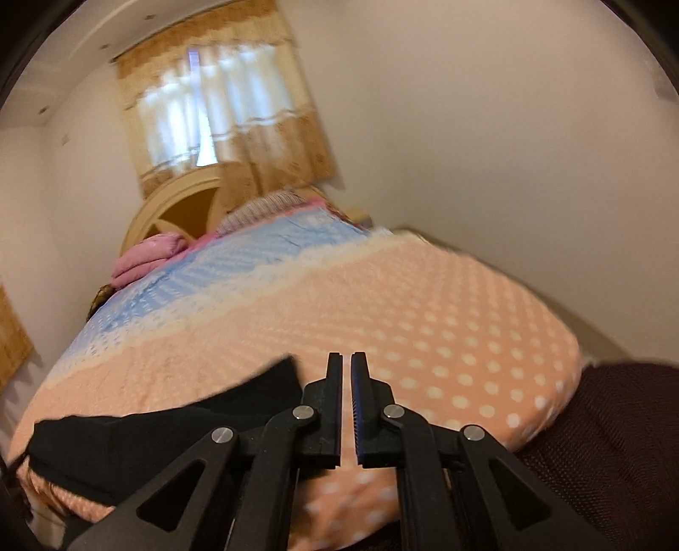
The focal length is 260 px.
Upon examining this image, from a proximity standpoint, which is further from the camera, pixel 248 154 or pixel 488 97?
pixel 248 154

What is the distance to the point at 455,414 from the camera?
144 mm

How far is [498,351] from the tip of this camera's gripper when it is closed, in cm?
12.8

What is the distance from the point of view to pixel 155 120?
1.285 m

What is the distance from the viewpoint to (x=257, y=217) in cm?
151.7

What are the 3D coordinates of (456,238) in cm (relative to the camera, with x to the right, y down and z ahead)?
(74.0, -34.2, 153.4)

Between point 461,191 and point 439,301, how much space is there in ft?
4.289

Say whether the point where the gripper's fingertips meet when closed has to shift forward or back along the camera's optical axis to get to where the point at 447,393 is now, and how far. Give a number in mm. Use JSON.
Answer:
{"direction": "forward", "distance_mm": 30}

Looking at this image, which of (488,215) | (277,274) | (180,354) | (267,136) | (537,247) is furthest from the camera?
(267,136)

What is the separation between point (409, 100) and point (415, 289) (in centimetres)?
155.8

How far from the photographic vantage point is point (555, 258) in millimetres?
816

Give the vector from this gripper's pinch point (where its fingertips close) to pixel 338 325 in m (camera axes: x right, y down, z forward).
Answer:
(-0.004, 0.000, 0.153)

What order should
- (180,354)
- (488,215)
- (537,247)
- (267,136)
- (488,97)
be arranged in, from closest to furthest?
(180,354) < (488,97) < (537,247) < (488,215) < (267,136)

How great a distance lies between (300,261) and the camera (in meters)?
0.596

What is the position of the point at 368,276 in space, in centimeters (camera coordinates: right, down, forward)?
(4.0, -2.3, 37.9)

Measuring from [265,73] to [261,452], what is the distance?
2.197 meters

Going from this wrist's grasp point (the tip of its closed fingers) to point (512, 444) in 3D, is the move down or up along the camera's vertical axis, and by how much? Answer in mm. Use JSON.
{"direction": "down", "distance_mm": 62}

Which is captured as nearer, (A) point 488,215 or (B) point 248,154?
(A) point 488,215

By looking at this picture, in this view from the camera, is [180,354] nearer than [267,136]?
Yes

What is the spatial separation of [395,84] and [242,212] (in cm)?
133.1

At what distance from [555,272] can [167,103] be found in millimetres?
2672

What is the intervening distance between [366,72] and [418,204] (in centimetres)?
118.0

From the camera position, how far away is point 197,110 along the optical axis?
4.497 ft

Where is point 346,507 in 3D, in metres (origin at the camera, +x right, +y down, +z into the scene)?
(0.003, 0.128, 0.116)

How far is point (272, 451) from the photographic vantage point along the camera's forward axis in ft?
0.192

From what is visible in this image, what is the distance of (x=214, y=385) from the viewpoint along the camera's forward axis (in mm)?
263

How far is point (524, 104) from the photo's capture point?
0.584m
